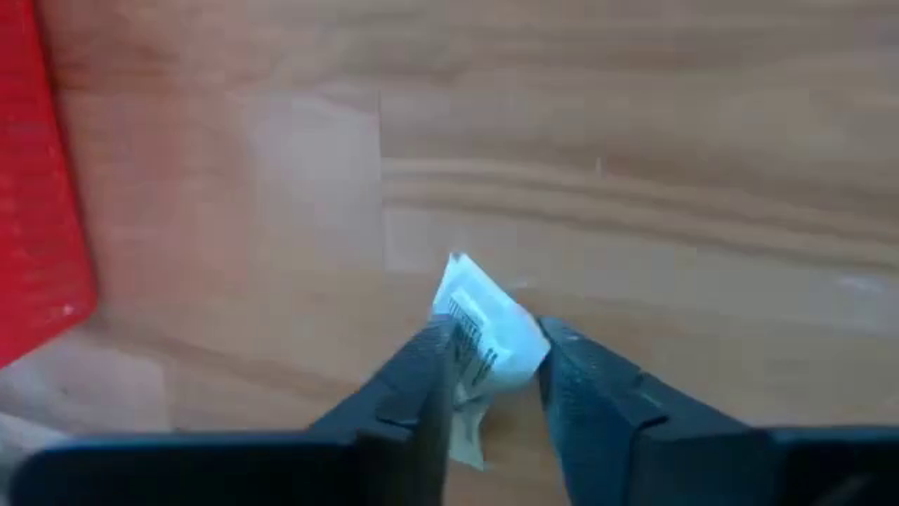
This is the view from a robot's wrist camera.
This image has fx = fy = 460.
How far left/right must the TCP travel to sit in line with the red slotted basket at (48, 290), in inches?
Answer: left: 5.2 inches
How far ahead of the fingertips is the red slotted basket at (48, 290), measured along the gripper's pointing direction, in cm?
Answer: 2.6 centimetres
